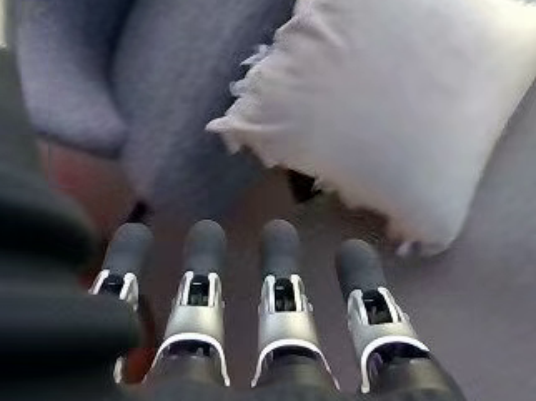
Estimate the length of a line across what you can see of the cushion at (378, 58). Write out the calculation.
True size ≈ 32.6 cm
Edges: (294, 16), (505, 121)
Size in the image = √((505 − 294)² + (121 − 16)²) = 236 px
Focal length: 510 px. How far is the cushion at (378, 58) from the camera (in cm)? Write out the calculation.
Depth = focal length × true size / size in the image = 510 × 32.6 / 236 = 70.4 cm
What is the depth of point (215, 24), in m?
0.809
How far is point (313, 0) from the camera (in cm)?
69.9
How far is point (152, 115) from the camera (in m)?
0.868
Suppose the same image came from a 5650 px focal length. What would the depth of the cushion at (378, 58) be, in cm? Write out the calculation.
Depth = focal length × true size / size in the image = 5650 × 32.6 / 236 = 780.5 cm
